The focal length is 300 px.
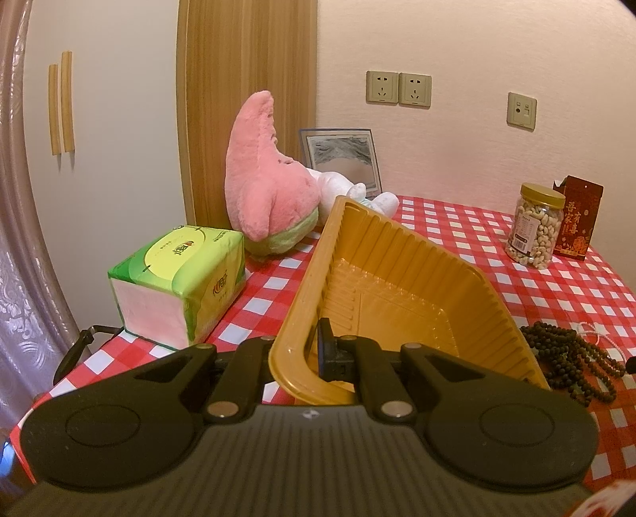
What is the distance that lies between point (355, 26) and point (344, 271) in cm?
68.5

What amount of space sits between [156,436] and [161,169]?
407mm

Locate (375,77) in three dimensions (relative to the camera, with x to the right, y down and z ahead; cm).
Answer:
(16.8, -44.9, 65.8)

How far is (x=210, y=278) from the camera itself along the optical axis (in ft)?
0.90

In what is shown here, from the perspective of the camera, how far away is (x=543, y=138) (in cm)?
55.3

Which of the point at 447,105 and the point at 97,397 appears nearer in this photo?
the point at 97,397

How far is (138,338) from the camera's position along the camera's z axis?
0.27 metres

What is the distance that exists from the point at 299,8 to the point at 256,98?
0.37 m

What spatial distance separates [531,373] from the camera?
6.09 inches

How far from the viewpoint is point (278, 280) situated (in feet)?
1.29

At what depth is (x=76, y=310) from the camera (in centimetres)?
78.7

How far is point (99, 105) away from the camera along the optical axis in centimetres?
37.0

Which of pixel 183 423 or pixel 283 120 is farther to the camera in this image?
pixel 283 120

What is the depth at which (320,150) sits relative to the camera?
61.0 centimetres

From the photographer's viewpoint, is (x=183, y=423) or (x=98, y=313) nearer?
(x=183, y=423)

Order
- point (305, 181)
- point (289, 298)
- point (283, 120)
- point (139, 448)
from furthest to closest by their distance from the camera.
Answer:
point (283, 120), point (305, 181), point (289, 298), point (139, 448)

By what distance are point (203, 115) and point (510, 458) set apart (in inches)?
17.07

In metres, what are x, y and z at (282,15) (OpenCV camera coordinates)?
(-0.057, -0.485, 0.463)

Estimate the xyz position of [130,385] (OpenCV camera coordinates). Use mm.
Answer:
(-48, 36, 63)

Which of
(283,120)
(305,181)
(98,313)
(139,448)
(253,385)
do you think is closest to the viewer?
(139,448)

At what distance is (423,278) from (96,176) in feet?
1.88

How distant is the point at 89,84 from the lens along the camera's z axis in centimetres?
36.0

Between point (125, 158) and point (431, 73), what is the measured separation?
705mm
